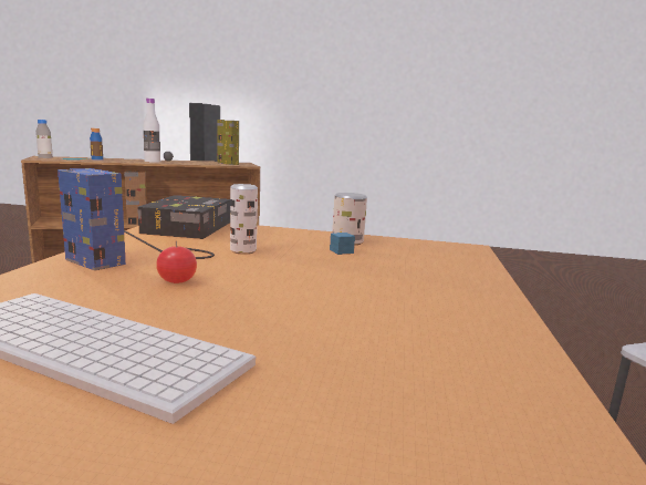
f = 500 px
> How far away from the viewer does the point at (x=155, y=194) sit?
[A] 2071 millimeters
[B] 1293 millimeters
[A]
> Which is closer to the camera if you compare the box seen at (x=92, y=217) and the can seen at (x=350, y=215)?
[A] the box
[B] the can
[A]
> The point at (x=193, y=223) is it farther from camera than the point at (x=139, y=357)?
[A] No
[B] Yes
[B]
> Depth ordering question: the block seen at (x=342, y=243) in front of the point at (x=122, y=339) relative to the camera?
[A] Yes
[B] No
[B]
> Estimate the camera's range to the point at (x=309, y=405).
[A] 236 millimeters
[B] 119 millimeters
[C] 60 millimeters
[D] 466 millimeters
[D]
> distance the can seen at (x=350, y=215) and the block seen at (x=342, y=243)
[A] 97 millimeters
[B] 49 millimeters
[A]
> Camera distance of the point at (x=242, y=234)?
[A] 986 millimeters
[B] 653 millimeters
[A]
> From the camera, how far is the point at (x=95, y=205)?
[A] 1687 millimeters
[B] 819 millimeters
[B]
